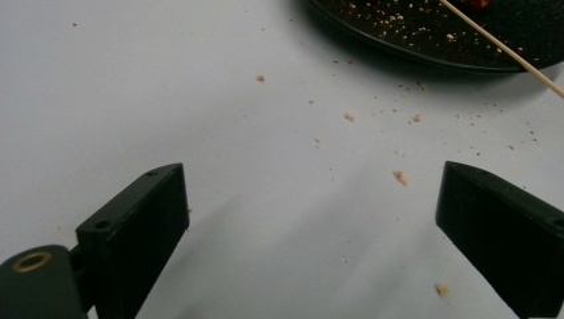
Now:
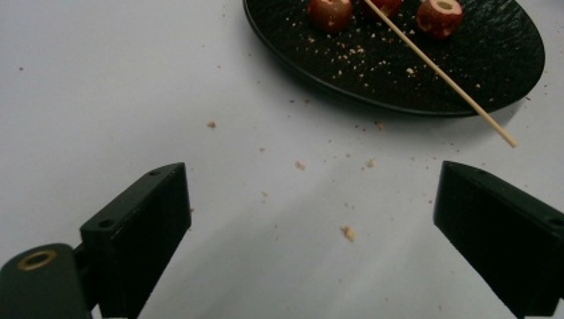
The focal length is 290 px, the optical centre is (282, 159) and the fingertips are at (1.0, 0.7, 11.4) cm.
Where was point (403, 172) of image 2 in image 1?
[449, 127]
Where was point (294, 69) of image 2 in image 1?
[340, 25]
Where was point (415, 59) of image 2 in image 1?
[454, 26]
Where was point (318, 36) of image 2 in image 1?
[359, 4]
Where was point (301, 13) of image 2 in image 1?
out of view
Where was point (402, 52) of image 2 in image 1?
[440, 20]
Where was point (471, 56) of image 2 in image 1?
[509, 25]
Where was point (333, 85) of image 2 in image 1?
[381, 41]
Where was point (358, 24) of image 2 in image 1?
out of view
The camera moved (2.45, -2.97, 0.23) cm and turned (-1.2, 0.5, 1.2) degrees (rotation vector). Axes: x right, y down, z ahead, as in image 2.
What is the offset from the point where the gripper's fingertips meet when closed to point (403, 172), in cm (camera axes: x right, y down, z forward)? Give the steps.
Same point in image 1: (449, 127)
Lens distortion: small
With the camera's turn undone = (449, 127) rotated by (1.2, -0.5, -1.2) degrees = (445, 118)
Parallax in y = 118 − 172 = -54 px
Pixels from centre = 118 − 159 = -41 px
Depth = (focal length × move down − pixels from centre × move ahead) / parallax = (290 × (-2.97) − (-41) × 0.23) / (-54) = (-861.3 − (-9.43)) / (-54) = -851.87 / (-54) = 15.8 cm
Right of the camera = (x − centre x) × depth / focal length = (403 − 282) × 15.8 / 290 = 6.6 cm
Down from the camera = (y − centre y) × depth / focal length = (172 − 159) × 15.8 / 290 = 0.7 cm
Offset = (right, down, depth) − fingertips = (6.6, 0.7, 15.8) − (1.0, 0.7, 11.4) = (5.6, 0.0, 4.4) cm
Between the fingers? no
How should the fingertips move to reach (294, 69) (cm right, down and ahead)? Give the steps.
Same point in image 1: (340, 25)
Lens distortion: small
With the camera's turn undone = (340, 25) rotated by (1.2, -0.5, -1.2) degrees = (335, 17)
Parallax in y = 17 − 69 = -52 px
Pixels from centre = 17 − 159 = -142 px
Depth = (focal length × move down − pixels from centre × move ahead) / parallax = (290 × (-2.97) − (-142) × 0.23) / (-52) = (-861.3 − (-32.66)) / (-52) = -828.64 / (-52) = 15.9 cm
Right of the camera = (x − centre x) × depth / focal length = (294 − 282) × 15.9 / 290 = 0.7 cm
Down from the camera = (y − centre y) × depth / focal length = (69 − 159) × 15.9 / 290 = -4.9 cm
Offset = (right, down, depth) − fingertips = (0.7, -4.9, 15.9) − (1.0, 0.7, 11.4) = (-0.3, -5.6, 4.5) cm
Between the fingers? no
